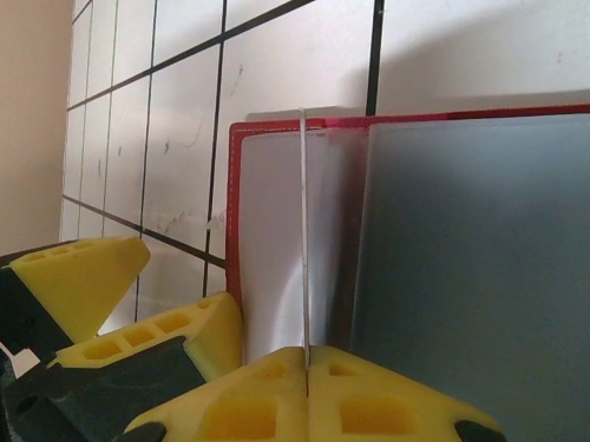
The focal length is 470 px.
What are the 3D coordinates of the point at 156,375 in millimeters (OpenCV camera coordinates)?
(-40, 45, 137)

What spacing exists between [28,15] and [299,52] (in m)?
0.555

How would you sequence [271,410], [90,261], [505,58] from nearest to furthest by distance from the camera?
[271,410] < [505,58] < [90,261]

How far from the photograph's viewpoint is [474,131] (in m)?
0.094

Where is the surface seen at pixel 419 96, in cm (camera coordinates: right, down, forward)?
(3.1, -3.1, 11.5)

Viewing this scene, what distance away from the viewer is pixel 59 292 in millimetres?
231

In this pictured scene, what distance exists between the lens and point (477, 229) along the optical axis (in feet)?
0.311

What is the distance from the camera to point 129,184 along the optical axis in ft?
1.053

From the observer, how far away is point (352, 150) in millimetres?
124

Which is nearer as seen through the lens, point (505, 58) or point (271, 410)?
point (271, 410)

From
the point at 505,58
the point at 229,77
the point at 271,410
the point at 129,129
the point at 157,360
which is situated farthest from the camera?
the point at 129,129

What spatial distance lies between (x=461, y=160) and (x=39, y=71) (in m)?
0.618

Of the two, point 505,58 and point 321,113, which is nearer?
point 505,58

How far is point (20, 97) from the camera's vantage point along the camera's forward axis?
0.566m

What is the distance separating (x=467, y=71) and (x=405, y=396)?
72 millimetres

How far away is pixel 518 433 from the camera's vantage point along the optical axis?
0.089m

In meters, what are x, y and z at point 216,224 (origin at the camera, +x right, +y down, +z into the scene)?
(-0.035, 0.001, 0.208)

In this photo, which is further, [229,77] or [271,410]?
[229,77]

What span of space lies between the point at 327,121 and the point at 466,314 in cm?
6.8

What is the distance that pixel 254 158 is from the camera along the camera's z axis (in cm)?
16.4

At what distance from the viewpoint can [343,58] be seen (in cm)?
13.9
